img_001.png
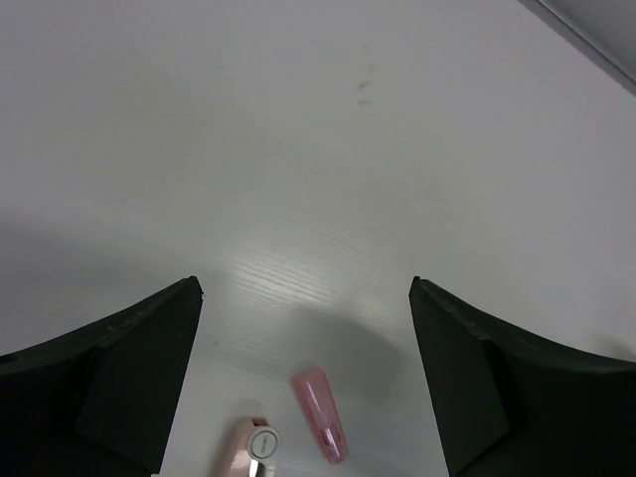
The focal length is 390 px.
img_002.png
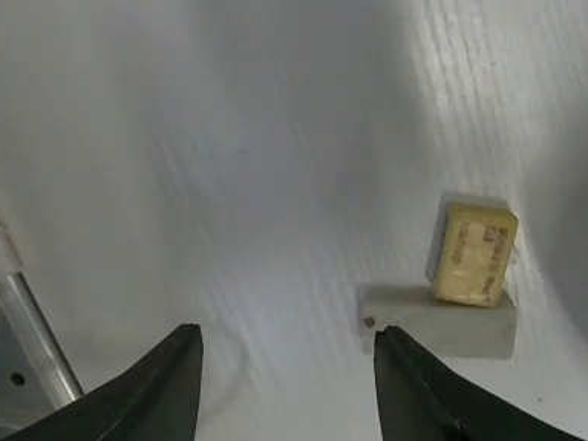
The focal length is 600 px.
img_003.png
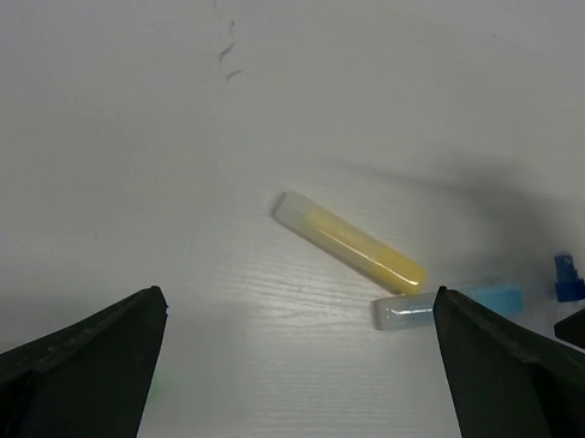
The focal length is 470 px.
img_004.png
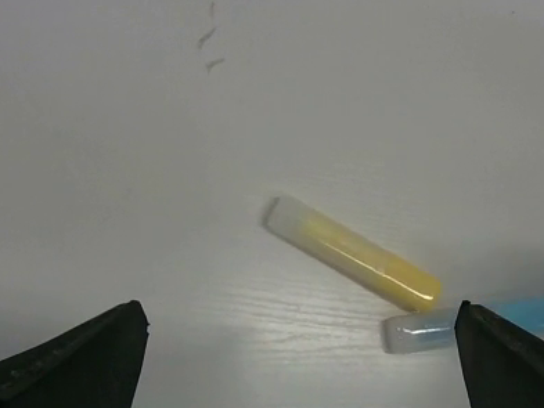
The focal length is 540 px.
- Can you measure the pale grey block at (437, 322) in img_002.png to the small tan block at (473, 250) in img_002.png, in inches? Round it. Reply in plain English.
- Roughly 1 inch.
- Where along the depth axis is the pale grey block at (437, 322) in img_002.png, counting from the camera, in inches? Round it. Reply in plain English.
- Its depth is about 8 inches.
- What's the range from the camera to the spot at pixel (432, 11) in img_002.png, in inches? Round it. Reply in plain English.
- About 8 inches.
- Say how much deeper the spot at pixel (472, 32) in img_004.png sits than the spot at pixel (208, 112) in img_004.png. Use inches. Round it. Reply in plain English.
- About 2 inches.
